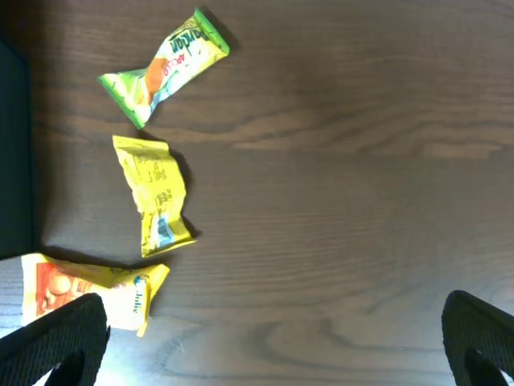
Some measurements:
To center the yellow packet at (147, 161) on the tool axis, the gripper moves 11.1cm left and 3.5cm down.
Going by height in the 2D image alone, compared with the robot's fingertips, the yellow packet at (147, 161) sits higher.
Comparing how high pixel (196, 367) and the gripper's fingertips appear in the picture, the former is lower.
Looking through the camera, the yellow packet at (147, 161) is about 31.4cm away.
